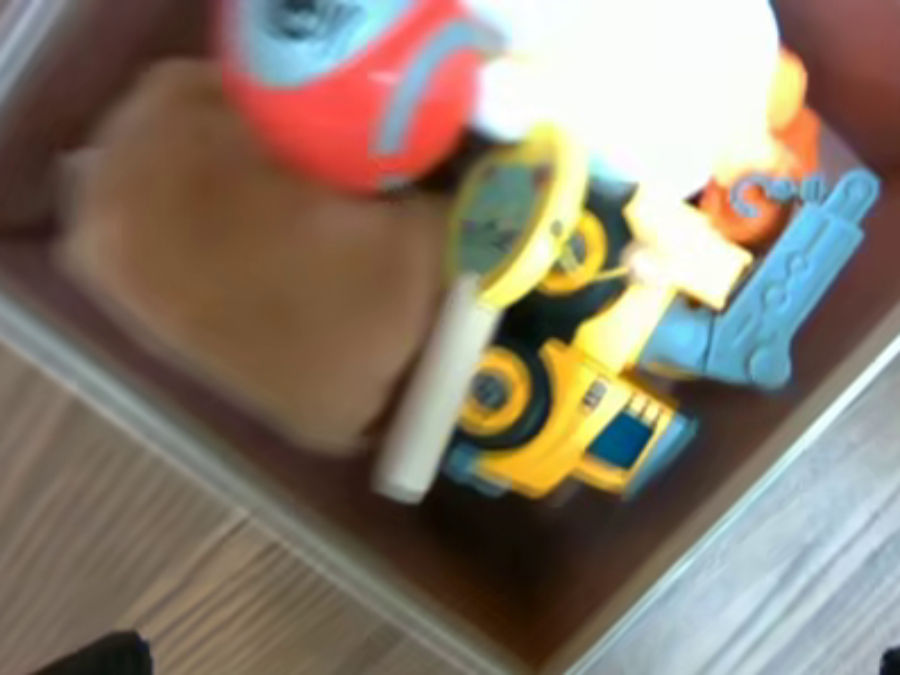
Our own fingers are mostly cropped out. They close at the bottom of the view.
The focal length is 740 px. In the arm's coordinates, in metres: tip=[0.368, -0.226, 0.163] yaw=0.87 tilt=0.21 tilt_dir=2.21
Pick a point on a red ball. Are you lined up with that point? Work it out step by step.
Red ball: at (347, 69)
Where the gripper would land: (494, 431)
Gap right in the picture ≈ -0.031 m
Gap up in the picture ≈ 0.086 m
Picture right, in the arm's axes = (cos(yaw), sin(yaw)) = (cos(0.87), sin(0.87)) = (0.645, 0.764)
Picture up, in the arm's axes = (-sin(yaw), cos(yaw)) = (-0.764, 0.645)
Move = gap right × picture right + gap up × picture up = -0.031 × (0.645, 0.764) + 0.086 × (-0.764, 0.645) = (-0.086, 0.032) m
New position = tip + move = (0.368, -0.226) + (-0.086, 0.032) = (0.282, -0.194) m
Distance to move = √((-0.086)² + 0.032²) = 0.092 m
Lined up (within 0.02 m)? 0.092 ≥ 0.02, so no
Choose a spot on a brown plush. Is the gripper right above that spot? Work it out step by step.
Brown plush: at (268, 275)
Where the gripper would land: (494, 431)
Gap right in the picture ≈ -0.054 m
Gap up in the picture ≈ 0.044 m
Picture right, in the arm's axes = (cos(yaw), sin(yaw)) = (cos(0.87), sin(0.87)) = (0.645, 0.764)
Picture up, in the arm's axes = (-sin(yaw), cos(yaw)) = (-0.764, 0.645)
Move = gap right × picture right + gap up × picture up = -0.054 × (0.645, 0.764) + 0.044 × (-0.764, 0.645) = (-0.068, -0.013) m
New position = tip + move = (0.368, -0.226) + (-0.068, -0.013) = (0.300, -0.239) m
Distance to move = √((-0.068)² + (-0.013)²) = 0.069 m
Lined up (within 0.02 m)? 0.069 ≥ 0.02, so no
